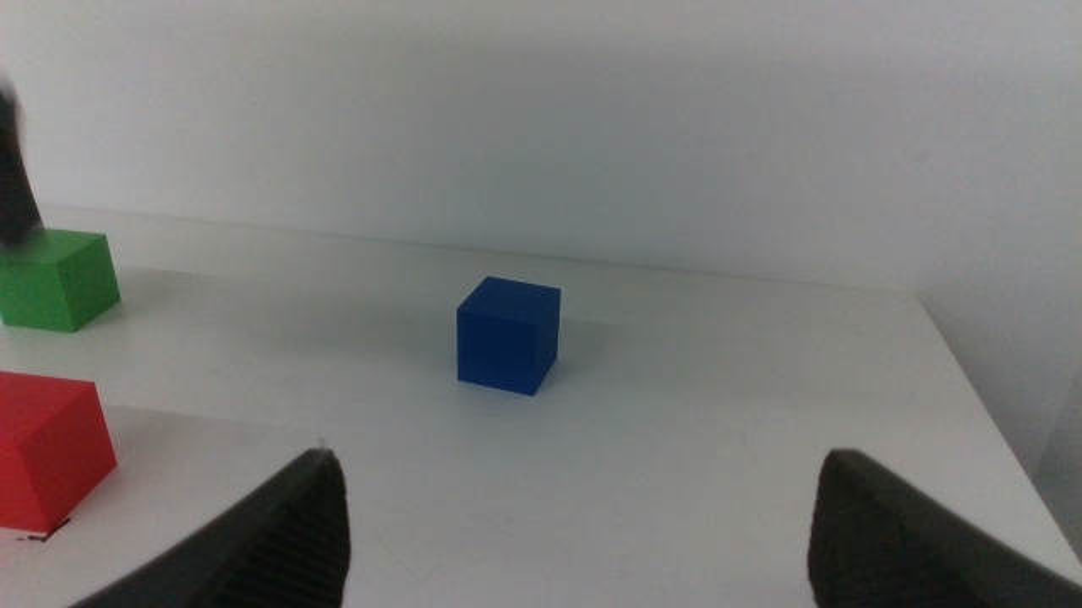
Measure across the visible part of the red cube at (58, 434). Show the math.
Physical size ≈ 6.7 cm
Endpoints: (58, 379), (58, 526)
Size in pixels = 526 - 379 = 147 px
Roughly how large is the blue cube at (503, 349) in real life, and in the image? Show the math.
Physical size ≈ 6.9 cm
Endpoints: (497, 388), (516, 280)
Size in pixels = sqrt((516 - 497)^2 + (388 - 280)^2) = 110 px
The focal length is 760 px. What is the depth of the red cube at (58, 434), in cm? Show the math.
Depth = focal length * physical size / size in pixels = 760 * 6.7 / 147 = 34.6 cm
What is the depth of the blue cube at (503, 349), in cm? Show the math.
Depth = focal length * physical size / size in pixels = 760 * 6.9 / 110 = 47.7 cm
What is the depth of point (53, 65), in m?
0.647
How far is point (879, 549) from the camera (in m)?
0.097
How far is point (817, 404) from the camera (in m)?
0.467
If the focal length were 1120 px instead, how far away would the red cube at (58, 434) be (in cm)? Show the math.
Depth = focal length * physical size / size in pixels = 1120 * 6.7 / 147 = 51.0 cm
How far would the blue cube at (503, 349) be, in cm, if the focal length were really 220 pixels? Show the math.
Depth = focal length * physical size / size in pixels = 220 * 6.9 / 110 = 13.8 cm
